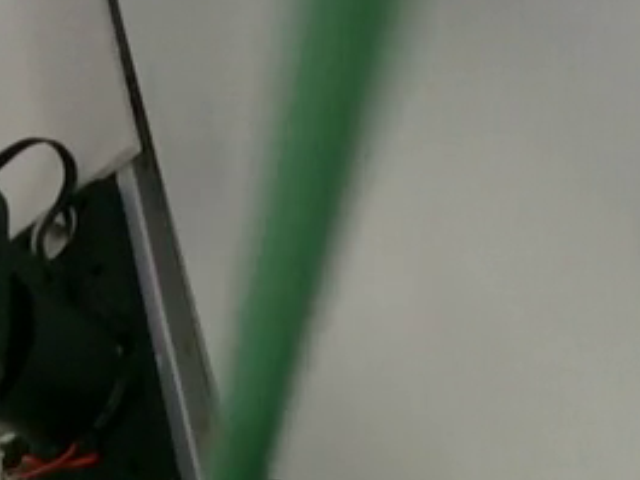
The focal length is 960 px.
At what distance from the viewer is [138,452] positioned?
379 mm

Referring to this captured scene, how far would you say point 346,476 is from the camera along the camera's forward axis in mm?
335

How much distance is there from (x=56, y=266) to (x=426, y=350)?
0.658 ft

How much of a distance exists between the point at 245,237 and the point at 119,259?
0.210 ft

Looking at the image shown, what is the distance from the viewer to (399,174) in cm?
37.7

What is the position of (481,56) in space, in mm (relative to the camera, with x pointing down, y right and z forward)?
(-68, 60, 378)

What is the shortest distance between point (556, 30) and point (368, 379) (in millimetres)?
143

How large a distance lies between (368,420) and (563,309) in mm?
78

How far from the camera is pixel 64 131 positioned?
19.46 inches

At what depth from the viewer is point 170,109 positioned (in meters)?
0.46

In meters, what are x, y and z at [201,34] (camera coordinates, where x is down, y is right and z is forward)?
(-0.097, -0.057, 0.473)

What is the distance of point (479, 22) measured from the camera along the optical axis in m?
0.39

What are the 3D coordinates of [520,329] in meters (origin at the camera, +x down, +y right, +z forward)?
(0.030, 0.067, 0.323)

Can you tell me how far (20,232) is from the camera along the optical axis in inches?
18.95

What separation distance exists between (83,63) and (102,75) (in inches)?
0.80

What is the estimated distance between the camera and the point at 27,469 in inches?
15.94

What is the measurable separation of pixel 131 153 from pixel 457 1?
16.5 centimetres

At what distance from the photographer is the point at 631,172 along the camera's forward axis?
32.5cm
